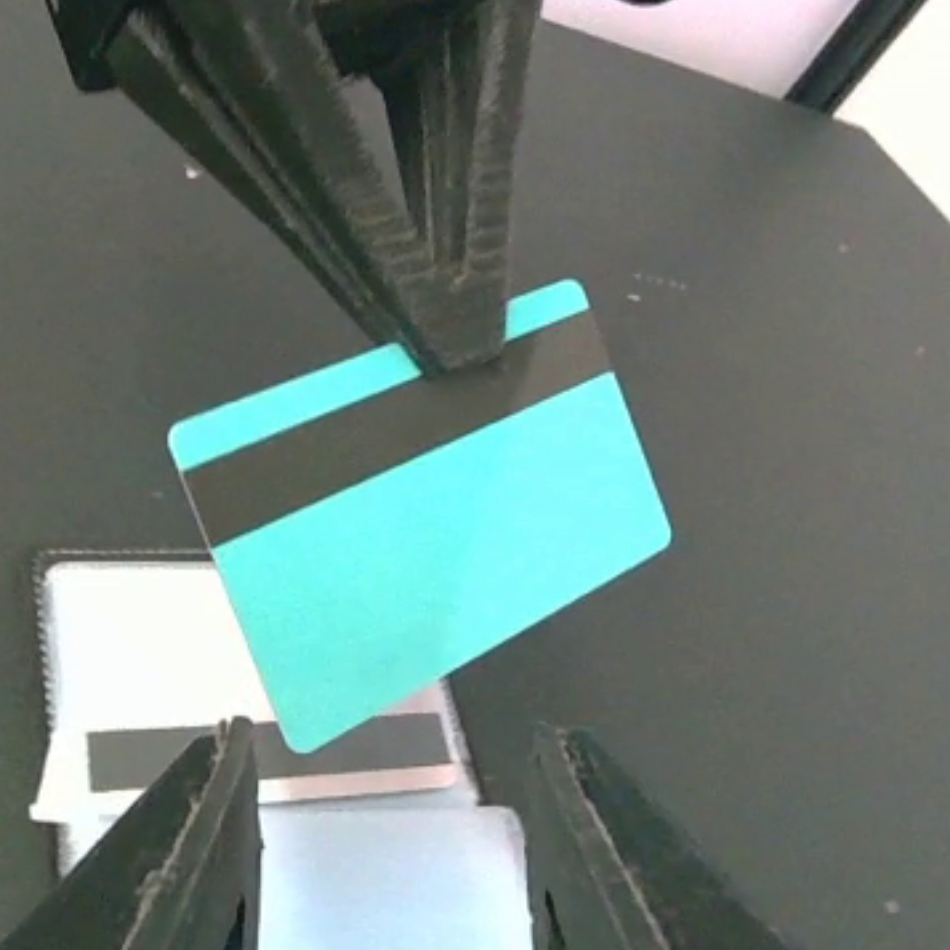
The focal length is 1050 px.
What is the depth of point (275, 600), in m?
0.16
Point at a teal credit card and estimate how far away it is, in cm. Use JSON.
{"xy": [395, 517], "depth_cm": 16.9}
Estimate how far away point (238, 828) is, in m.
0.08
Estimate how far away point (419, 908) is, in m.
0.21
